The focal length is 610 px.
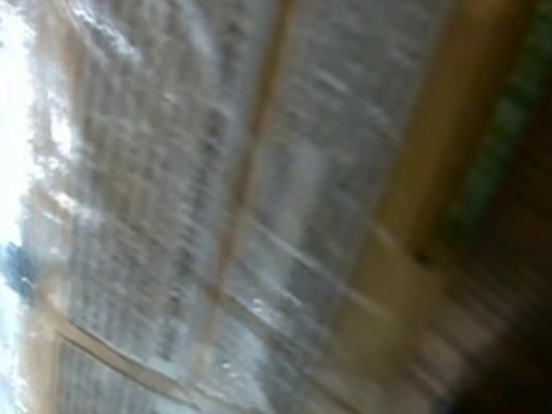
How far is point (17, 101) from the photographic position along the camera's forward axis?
0.129 meters

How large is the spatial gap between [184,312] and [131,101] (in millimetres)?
43

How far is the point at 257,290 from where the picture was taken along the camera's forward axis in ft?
0.356

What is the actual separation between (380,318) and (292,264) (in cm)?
1.7

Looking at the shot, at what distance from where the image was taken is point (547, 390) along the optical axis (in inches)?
3.52

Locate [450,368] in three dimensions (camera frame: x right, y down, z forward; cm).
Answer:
(2.6, 2.5, 9.6)

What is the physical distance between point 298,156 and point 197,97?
0.067 ft

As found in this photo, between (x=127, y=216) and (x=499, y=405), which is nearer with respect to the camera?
(x=499, y=405)

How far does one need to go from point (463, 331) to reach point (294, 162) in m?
0.036

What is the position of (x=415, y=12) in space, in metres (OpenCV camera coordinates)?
(0.018, -0.026, 0.085)

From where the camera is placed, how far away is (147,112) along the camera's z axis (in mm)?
109

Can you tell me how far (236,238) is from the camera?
0.352 feet

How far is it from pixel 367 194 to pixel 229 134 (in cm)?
2.5

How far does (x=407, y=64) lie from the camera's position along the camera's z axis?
0.285ft

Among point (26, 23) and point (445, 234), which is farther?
point (26, 23)

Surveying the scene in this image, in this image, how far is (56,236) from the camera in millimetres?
133

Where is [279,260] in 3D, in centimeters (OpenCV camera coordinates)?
(0.0, 0.9, 10.5)

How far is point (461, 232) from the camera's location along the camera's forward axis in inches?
3.52

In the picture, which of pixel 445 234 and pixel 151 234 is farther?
pixel 151 234

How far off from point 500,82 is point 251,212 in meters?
0.043

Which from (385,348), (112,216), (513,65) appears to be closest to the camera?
(513,65)

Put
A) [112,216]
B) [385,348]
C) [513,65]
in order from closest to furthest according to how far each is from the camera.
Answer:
[513,65]
[385,348]
[112,216]

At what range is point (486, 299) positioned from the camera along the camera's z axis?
0.297ft
